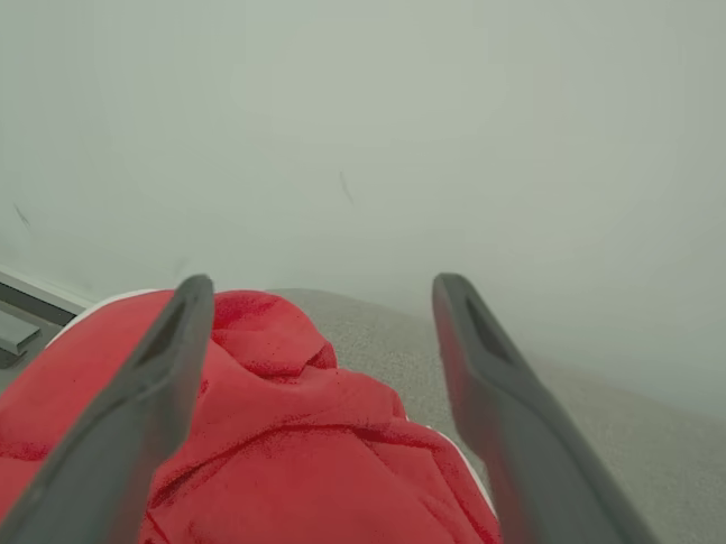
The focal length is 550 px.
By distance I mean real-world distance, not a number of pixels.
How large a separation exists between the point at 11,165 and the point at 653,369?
77.7 cm

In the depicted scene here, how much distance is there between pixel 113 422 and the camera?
70mm

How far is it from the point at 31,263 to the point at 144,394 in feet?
2.556

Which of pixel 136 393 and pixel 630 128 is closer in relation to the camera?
pixel 136 393

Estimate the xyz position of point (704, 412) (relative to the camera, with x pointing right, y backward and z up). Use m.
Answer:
(0.315, -0.515, -0.130)

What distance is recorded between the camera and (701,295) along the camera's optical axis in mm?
479

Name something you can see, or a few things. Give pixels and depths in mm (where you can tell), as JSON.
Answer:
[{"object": "garment", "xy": [294, 477]}, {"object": "pale wall", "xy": [496, 73], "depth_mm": 461}]

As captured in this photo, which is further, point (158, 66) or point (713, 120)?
point (158, 66)

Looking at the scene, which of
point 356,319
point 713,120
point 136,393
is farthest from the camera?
point 356,319

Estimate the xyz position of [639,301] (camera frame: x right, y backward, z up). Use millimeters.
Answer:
(244, -496, -26)

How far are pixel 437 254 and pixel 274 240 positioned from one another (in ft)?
0.579

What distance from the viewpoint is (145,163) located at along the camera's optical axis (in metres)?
0.599

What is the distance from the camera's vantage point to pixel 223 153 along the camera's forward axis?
1.848ft

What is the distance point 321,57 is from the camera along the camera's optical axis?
0.498 metres

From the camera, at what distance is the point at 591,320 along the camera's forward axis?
515mm

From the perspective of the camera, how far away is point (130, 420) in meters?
0.071

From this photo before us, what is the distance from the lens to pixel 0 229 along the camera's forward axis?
0.714 metres

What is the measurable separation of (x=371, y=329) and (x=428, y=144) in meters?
0.206
